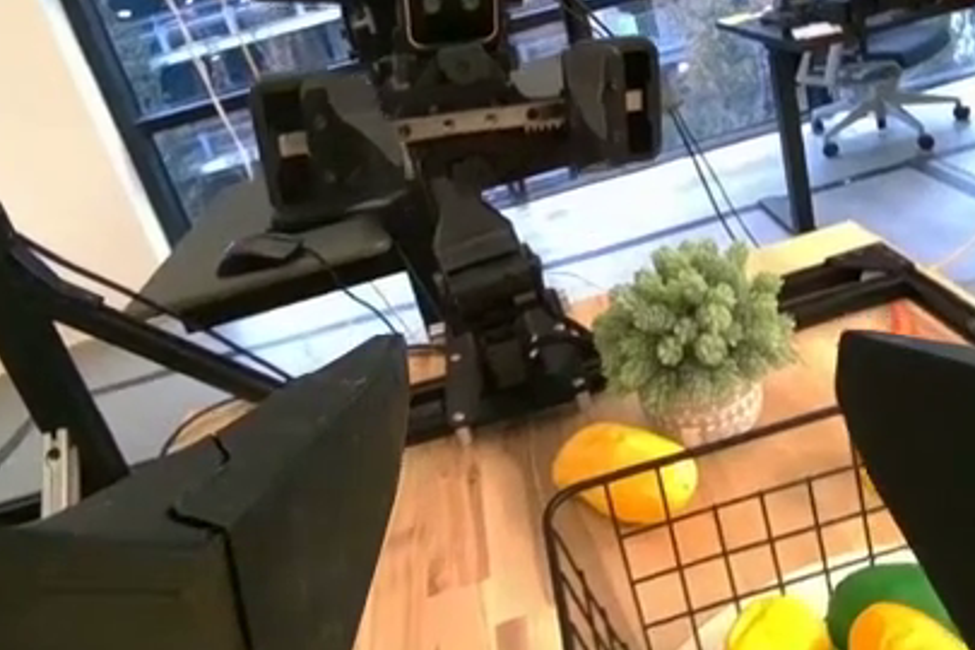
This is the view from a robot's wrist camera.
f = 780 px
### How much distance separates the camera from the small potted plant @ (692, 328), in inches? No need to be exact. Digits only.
21

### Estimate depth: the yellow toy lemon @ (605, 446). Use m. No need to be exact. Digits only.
0.53

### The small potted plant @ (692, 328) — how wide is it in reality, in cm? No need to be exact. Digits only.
13

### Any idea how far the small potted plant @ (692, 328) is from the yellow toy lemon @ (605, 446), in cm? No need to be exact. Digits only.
10

